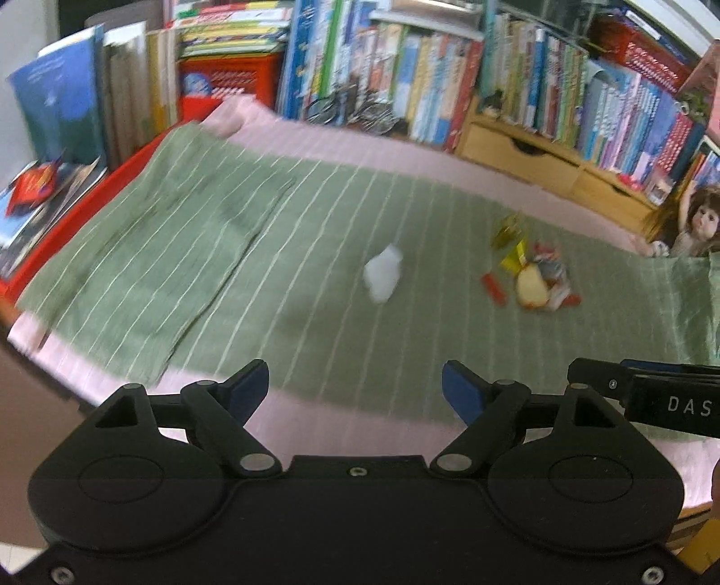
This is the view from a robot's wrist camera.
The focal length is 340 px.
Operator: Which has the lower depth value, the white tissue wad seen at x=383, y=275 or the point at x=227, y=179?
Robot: The white tissue wad seen at x=383, y=275
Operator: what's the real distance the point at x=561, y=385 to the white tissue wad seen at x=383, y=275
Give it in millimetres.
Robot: 224 mm
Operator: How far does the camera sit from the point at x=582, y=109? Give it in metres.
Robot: 0.496 m
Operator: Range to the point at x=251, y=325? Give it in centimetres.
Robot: 29.6 cm
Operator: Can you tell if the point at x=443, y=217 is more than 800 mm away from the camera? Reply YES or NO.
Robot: NO
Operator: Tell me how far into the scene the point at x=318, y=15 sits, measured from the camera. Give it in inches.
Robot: 17.6 in
